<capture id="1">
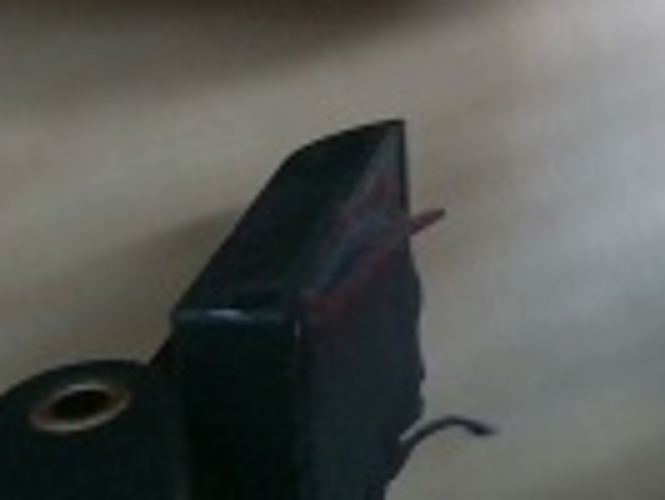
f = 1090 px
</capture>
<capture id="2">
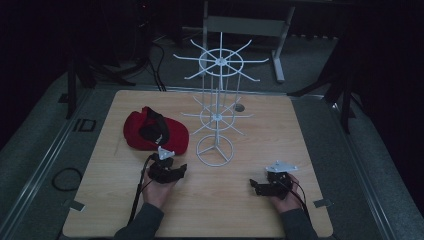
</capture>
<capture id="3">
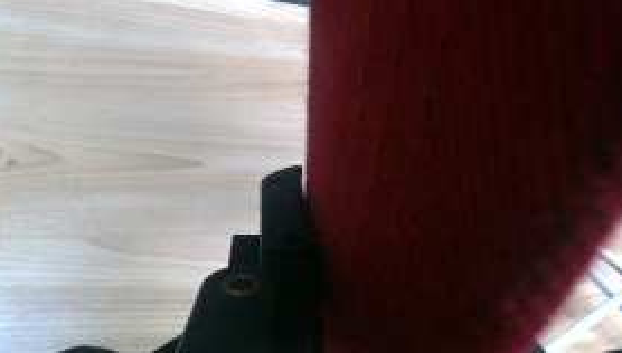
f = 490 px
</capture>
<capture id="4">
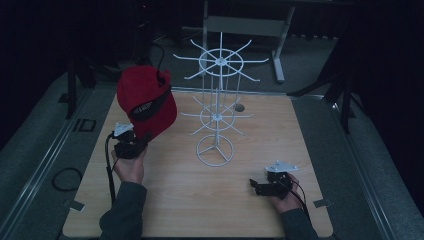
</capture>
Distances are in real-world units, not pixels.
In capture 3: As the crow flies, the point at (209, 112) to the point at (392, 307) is 241mm.
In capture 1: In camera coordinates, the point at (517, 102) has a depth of 141mm.
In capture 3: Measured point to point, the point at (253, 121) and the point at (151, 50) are 85mm apart.
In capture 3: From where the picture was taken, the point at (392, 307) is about 66mm away.
